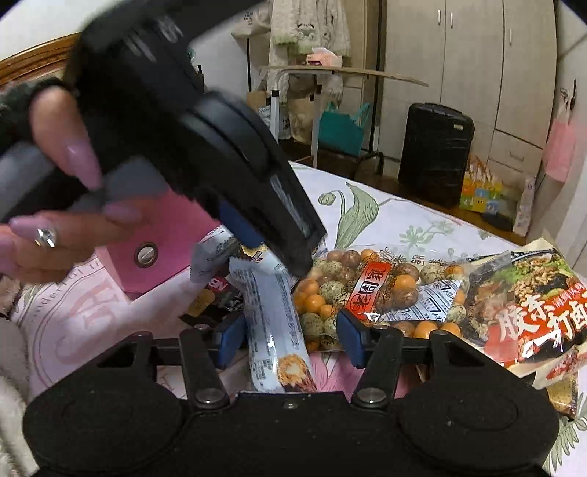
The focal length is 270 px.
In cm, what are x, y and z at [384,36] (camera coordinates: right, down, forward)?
(55.7, -127.1, 113.3)

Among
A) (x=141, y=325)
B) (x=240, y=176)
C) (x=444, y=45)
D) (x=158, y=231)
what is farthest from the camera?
(x=444, y=45)

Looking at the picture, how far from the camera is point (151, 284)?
23.7 centimetres

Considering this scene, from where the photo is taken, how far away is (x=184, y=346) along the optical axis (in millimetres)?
82

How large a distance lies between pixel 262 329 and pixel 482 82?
5.540 ft

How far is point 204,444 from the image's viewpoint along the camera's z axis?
0.042m

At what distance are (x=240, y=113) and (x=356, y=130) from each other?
153.0cm

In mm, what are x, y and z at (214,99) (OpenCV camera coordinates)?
(-25, -51, 78)

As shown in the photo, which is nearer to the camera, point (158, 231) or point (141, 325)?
point (141, 325)

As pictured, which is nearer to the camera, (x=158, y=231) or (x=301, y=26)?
(x=158, y=231)

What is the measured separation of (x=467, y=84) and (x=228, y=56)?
5.094ft

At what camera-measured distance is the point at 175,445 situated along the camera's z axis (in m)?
0.040

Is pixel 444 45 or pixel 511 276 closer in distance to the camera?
pixel 511 276

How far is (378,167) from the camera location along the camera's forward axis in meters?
1.637

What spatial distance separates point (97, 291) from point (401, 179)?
152.0 cm

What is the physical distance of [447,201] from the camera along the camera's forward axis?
1.311m

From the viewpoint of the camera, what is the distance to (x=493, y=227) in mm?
1195

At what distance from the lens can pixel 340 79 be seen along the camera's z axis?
4.905 ft

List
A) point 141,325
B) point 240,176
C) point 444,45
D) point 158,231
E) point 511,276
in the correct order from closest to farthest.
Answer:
1. point 240,176
2. point 511,276
3. point 141,325
4. point 158,231
5. point 444,45

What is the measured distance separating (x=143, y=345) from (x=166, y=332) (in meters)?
0.123

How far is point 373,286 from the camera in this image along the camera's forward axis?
0.169 metres

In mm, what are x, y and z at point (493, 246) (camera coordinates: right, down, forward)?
(260, -11, 277)

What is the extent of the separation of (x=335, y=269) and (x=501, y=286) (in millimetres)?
119
